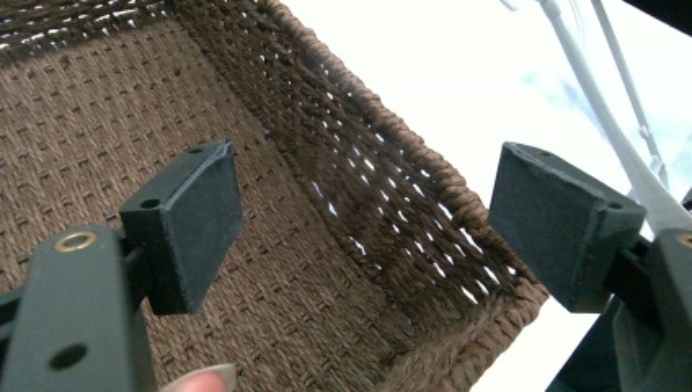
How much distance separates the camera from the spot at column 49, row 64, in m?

0.284 m.

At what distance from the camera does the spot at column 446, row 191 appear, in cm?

13.5 cm.

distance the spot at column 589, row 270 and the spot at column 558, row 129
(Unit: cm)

31.3 cm.

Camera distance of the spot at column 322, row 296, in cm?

22.0 cm.

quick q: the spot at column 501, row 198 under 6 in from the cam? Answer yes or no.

Yes.

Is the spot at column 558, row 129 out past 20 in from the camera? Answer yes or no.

No.

